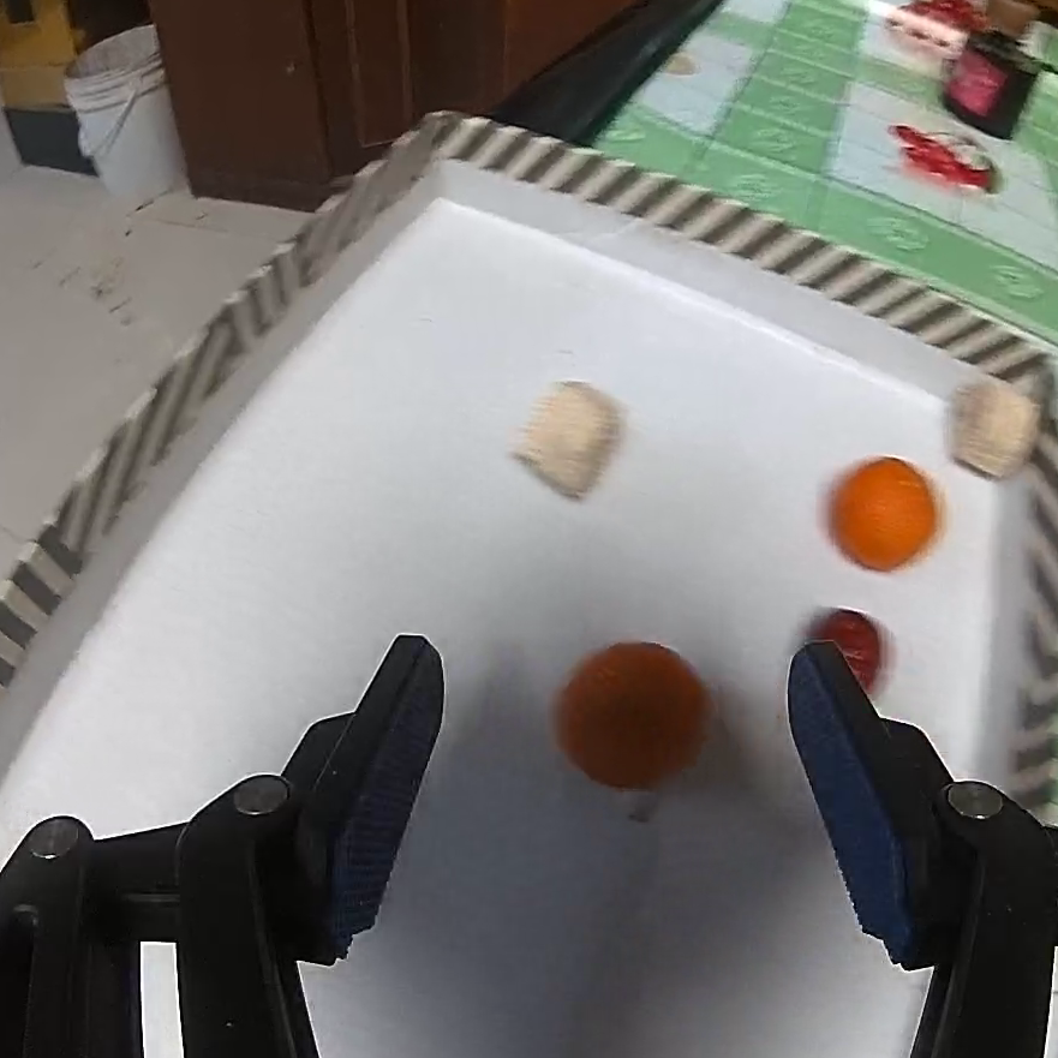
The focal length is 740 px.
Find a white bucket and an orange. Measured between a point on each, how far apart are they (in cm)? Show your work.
White bucket: at (125, 111), depth ≈ 122.2 cm
Orange: at (632, 713), depth ≈ 14.4 cm
Gap across the image ≈ 138.6 cm
Depth gap = 122.2 - 14.4 = 107.8 cm
Distance = sqrt(gap across the image^2 + depth gap^2) = sqrt(138.6^2 + 107.8^2) = 175.6 cm
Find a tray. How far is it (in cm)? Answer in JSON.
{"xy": [719, 225], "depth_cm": 22.2}
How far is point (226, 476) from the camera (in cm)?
17.5
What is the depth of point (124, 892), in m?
0.061
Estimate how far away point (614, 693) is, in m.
0.145
